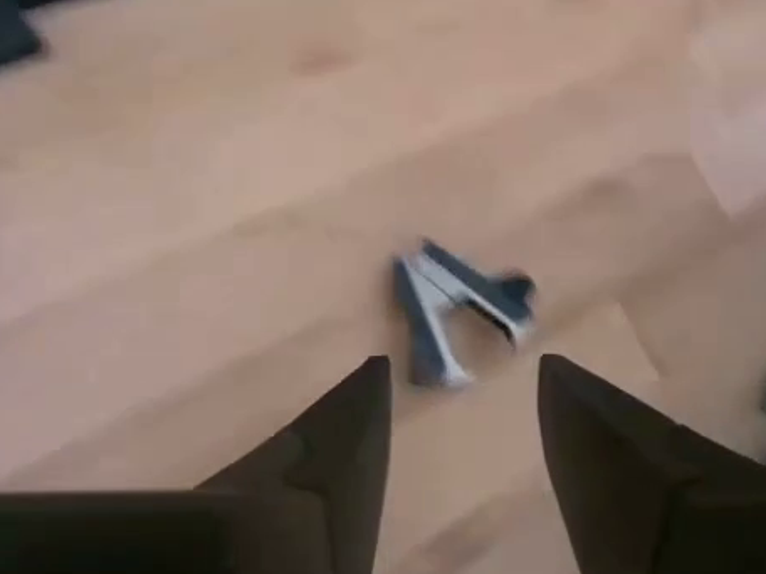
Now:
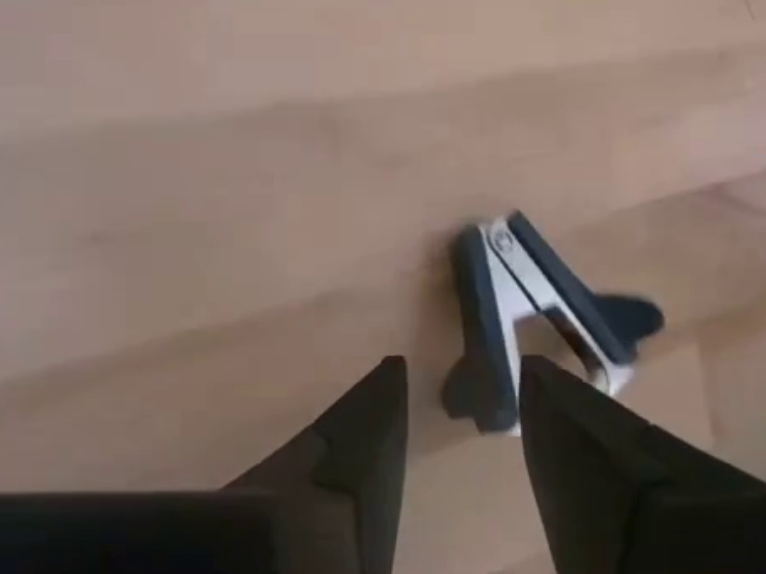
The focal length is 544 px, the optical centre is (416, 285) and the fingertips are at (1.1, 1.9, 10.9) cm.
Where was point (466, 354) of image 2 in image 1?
[415, 344]
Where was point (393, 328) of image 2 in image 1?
[362, 339]
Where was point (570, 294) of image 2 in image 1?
[475, 285]
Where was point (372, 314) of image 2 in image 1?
[344, 333]
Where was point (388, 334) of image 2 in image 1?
[359, 344]
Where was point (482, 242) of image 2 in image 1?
[405, 266]
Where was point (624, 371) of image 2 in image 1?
[525, 324]
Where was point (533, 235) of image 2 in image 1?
[441, 252]
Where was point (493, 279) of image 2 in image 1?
[417, 289]
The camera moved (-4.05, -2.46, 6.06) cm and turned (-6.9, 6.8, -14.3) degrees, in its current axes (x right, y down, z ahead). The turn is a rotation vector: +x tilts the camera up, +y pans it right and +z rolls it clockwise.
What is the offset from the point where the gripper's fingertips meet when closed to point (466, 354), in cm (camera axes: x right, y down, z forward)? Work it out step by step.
Match in image 1: (415, 344)
Lens distortion: small
With the camera's turn undone = (415, 344) rotated by (6.9, -6.8, 14.3) degrees = (344, 269)
Shift in x = 344 − 466 = -122 px
Pixels from centre = 344 − 416 = -72 px
Depth = (focal length × move right − pixels from centre × move ahead) ÷ shift = (544 × (-4.05) − (-72) × 6.06) ÷ (-122) = (-2203.2 − (-436.32)) ÷ (-122) = -1766.88 ÷ (-122) = 14.5 cm
Right of the camera = (x − centre x) × depth ÷ focal length = (466 − 416) × 14.5 ÷ 544 = 1.3 cm
Down from the camera = (y − centre y) × depth ÷ focal length = (354 − 285) × 14.5 ÷ 544 = 1.8 cm
From the fingertips = (right, down, depth) − fingertips = (1.3, 1.8, 14.5) − (1.1, 1.9, 10.9) = (0.2, -0.1, 3.6) cm
Would closing now pinch that exact spot? no
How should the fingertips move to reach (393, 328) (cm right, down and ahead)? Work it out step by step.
Match in image 1: (362, 339)
Lens distortion: small
With the camera's turn undone = (362, 339) rotated by (6.9, -6.8, 14.3) degrees = (293, 251)
Shift in x = 293 − 393 = -100 px
Pixels from centre = 293 − 416 = -123 px
Depth = (focal length × move right − pixels from centre × move ahead) ÷ shift = (544 × (-4.05) − (-123) × 6.06) ÷ (-100) = (-2203.2 − (-745.38)) ÷ (-100) = -1457.82 ÷ (-100) = 14.6 cm
Right of the camera = (x − centre x) × depth ÷ focal length = (393 − 416) × 14.6 ÷ 544 = -0.6 cm
Down from the camera = (y − centre y) × depth ÷ focal length = (328 − 285) × 14.6 ÷ 544 = 1.2 cm
From the fingertips = (right, down, depth) − fingertips = (-0.6, 1.2, 14.6) − (1.1, 1.9, 10.9) = (-1.7, -0.7, 3.7) cm
Would closing now pinch that exact spot? no
